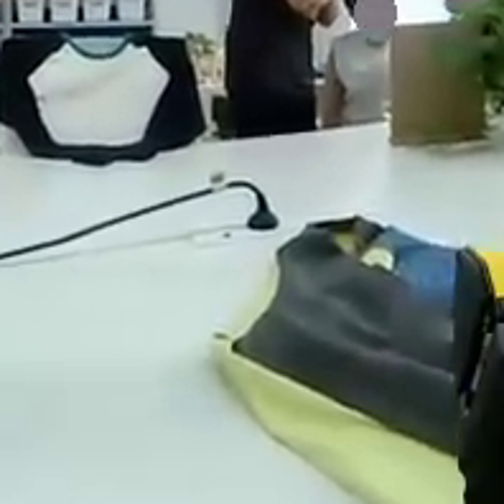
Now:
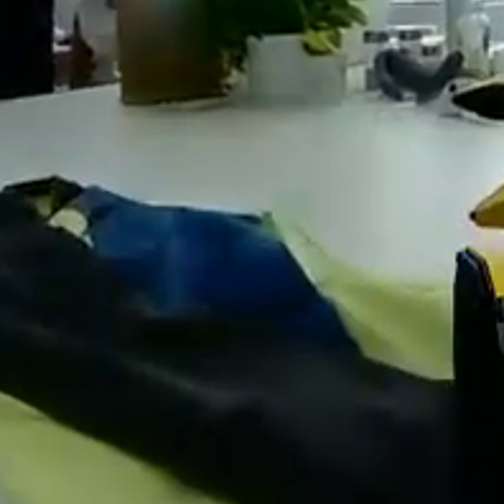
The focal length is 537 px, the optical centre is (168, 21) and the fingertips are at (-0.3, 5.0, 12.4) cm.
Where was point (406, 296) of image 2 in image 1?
out of view
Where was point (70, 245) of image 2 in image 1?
[385, 280]
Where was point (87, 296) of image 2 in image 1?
[410, 324]
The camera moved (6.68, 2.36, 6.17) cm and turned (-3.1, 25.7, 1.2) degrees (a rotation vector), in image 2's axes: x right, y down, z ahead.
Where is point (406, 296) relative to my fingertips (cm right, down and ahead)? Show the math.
Same point in image 1: out of view, so can't triangulate
Estimated depth ≈ 23.5 cm
Right of the camera ≈ 12.5 cm
Down from the camera ≈ 14.5 cm
Offset = (right, down, depth) - fingertips = (12.5, 14.5, 23.5) - (-0.3, 5.0, 12.4) = (12.8, 9.5, 11.1) cm
Between the fingers? no
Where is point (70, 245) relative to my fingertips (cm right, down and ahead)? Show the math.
Same point in image 1: (385, 280)
Lens distortion: too large to triangulate
Estimated depth ≈ 33.0 cm
Right of the camera ≈ -6.6 cm
Down from the camera ≈ 14.9 cm
Offset = (right, down, depth) - fingertips = (-6.6, 14.9, 33.0) - (-0.3, 5.0, 12.4) = (-6.3, 9.9, 20.6) cm
Between the fingers? no
